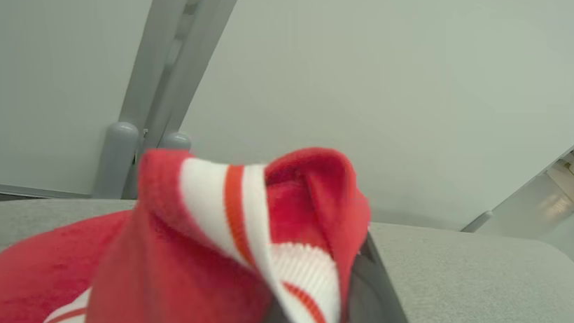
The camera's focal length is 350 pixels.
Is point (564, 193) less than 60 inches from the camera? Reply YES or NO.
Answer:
NO
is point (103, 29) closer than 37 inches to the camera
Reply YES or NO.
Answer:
YES
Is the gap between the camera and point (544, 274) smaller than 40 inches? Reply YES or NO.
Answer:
YES
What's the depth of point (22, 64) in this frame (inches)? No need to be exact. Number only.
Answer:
17
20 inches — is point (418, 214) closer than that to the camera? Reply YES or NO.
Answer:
NO
